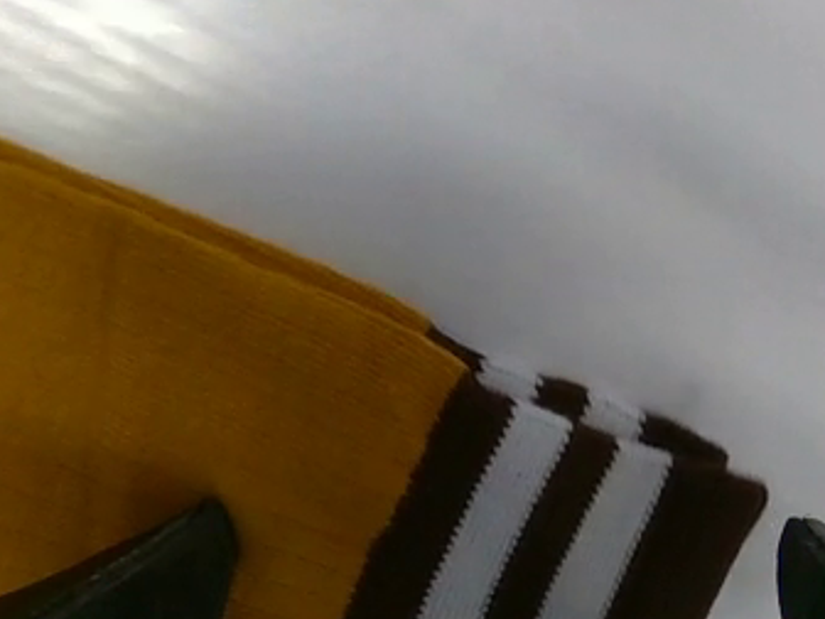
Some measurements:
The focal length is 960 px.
Which side of the sock at pixel (20, 359) do I put my fingers on to slide it closer to the gripper, left or right, in the camera view?
left

To approach the sock at pixel (20, 359) from its side facing away from the gripper, should you come in from the right or left, in the camera's view?
left

The striped cuff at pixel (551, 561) gets reached by a sideways scan starting at the image centre if the scan goes which way, left or right?
right

